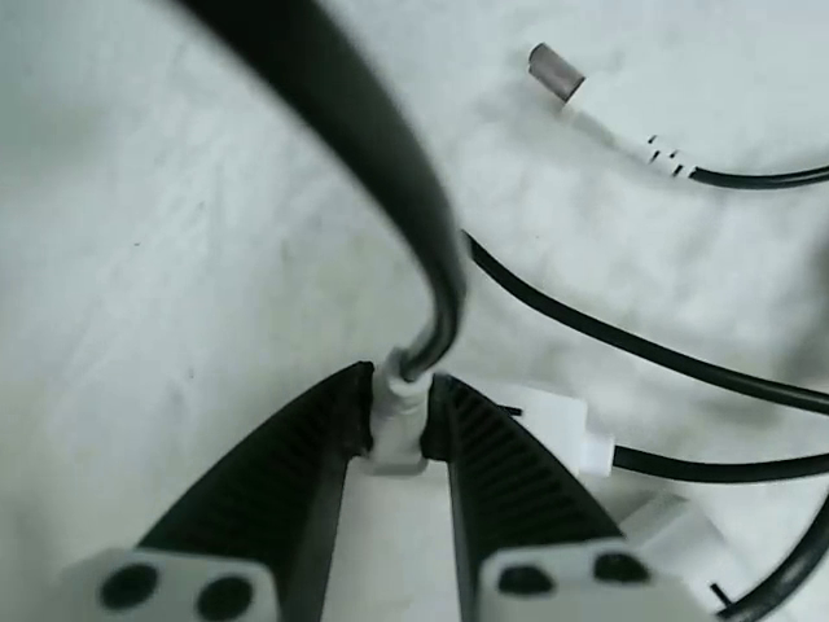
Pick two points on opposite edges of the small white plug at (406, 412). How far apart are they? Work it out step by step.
Real size: about 1.2 cm
Edge pixels: (371, 410), (428, 414)
Size in pixels = sqrt((428 - 371)^2 + (414 - 410)^2) = 57 px
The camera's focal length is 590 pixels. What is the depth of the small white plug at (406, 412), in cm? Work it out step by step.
Distance = focal length * real size / size in pixels = 590 * 1.2 / 57 = 12.4 cm
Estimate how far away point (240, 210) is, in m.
0.20
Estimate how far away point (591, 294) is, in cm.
16.5
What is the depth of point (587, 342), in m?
0.16
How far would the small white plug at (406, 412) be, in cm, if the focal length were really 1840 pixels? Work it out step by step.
Distance = focal length * real size / size in pixels = 1840 * 1.2 / 57 = 38.7 cm
